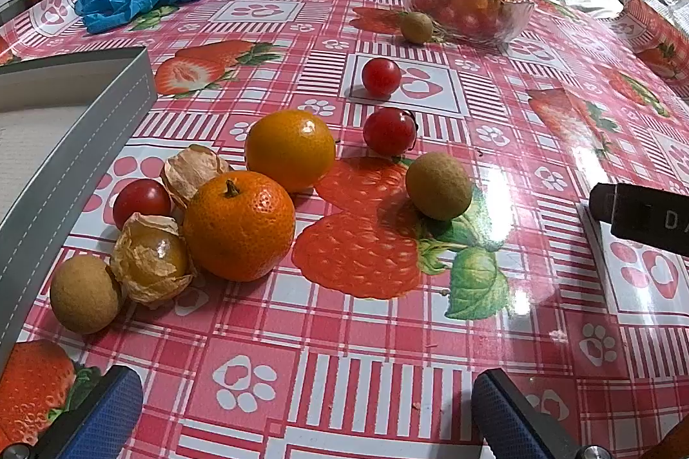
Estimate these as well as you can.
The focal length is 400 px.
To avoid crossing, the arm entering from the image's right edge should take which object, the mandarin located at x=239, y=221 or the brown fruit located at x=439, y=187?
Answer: the brown fruit
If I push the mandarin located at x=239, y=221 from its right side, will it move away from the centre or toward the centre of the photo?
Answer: away from the centre
